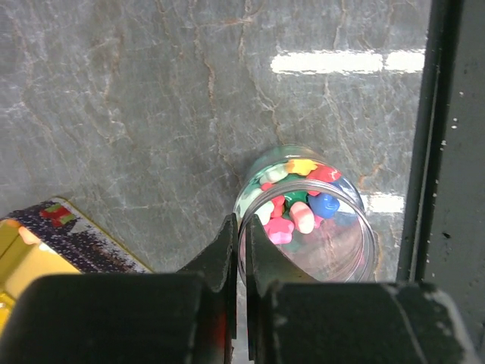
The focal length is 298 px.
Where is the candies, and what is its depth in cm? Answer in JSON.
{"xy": [299, 204], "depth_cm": 19.7}
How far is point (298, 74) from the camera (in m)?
0.23
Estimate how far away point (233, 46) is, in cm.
23.2
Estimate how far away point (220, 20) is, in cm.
22.8
